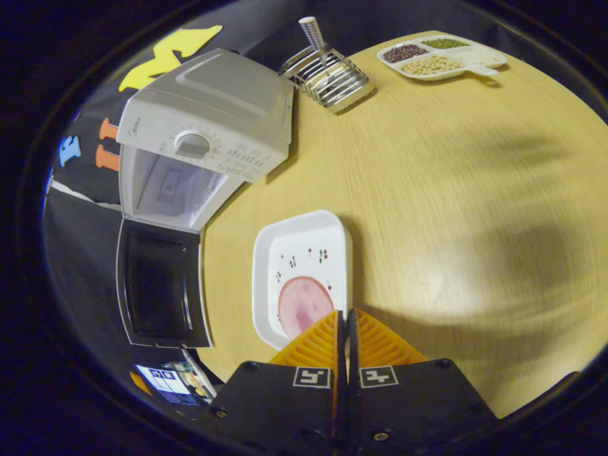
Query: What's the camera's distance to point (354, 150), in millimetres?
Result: It's about 190 millimetres away.
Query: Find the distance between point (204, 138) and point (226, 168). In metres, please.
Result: Looks like 0.064 metres.
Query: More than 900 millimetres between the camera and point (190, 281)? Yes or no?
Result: No
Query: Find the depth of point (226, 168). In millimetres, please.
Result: 246 millimetres from the camera.
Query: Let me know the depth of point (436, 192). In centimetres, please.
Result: Roughly 12.3 centimetres.
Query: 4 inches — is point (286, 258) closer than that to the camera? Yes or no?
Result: No
